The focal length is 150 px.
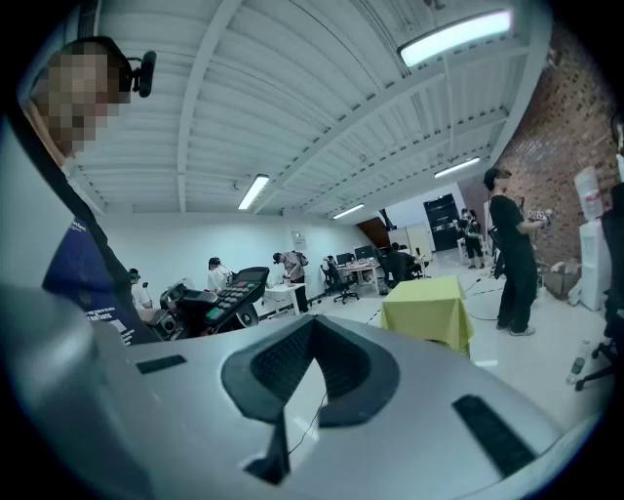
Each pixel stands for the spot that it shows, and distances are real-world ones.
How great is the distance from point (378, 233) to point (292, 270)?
201.15 inches

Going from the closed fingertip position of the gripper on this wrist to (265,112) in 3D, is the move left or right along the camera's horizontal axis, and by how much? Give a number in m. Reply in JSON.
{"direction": "left", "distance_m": 0.593}

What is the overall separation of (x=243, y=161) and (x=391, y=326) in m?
3.149

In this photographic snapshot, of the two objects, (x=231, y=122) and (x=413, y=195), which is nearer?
(x=231, y=122)

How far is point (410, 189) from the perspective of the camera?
14.006 feet

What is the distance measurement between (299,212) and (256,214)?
153.2cm

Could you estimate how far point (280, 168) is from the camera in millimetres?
2678

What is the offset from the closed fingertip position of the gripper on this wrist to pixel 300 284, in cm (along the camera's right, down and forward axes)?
(-27.2, 82.6, 325.0)

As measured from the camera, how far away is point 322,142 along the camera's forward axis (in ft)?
6.609

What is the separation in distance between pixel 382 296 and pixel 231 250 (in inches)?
159.75

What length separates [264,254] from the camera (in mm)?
4050

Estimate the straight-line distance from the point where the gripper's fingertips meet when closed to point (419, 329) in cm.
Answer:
143.8

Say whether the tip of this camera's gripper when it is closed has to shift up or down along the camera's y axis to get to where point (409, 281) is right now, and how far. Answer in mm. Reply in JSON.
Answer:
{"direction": "down", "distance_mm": 373}

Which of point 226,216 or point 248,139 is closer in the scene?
point 248,139

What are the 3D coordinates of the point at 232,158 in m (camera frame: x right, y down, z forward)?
(-1.352, -1.488, 2.083)

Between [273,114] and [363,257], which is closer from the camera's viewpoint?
[273,114]

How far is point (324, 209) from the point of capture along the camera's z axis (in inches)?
222.97

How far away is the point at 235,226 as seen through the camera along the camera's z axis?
367.9 centimetres

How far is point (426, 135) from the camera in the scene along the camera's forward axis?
203.9 cm

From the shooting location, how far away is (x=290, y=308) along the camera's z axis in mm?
4134

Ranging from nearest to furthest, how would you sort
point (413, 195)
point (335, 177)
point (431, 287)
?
1. point (431, 287)
2. point (335, 177)
3. point (413, 195)

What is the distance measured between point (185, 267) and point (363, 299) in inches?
175.05

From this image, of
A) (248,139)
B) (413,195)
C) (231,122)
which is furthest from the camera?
(413,195)

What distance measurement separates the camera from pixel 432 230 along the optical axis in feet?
24.824

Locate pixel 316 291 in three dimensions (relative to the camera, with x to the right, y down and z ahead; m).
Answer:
(0.120, 1.477, 4.752)

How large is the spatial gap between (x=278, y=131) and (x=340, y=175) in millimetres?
1999

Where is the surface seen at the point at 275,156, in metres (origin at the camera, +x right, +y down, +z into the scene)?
(-0.659, -1.593, 2.319)
